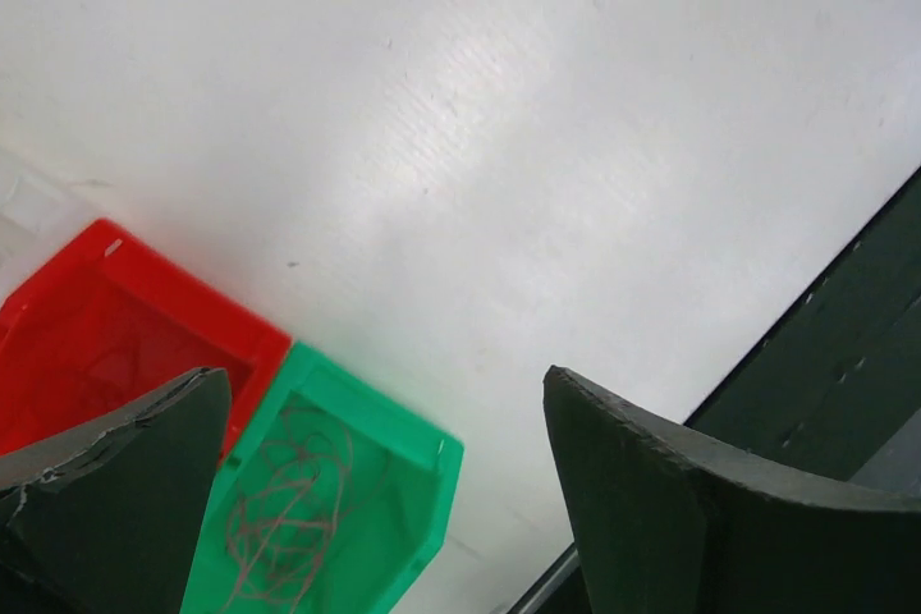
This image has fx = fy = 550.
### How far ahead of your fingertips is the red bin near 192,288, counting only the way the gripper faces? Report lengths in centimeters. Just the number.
11.5

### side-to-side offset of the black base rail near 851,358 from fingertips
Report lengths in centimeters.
right 32.4

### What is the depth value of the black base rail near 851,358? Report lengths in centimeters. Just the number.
37.4

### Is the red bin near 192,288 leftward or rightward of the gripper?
left

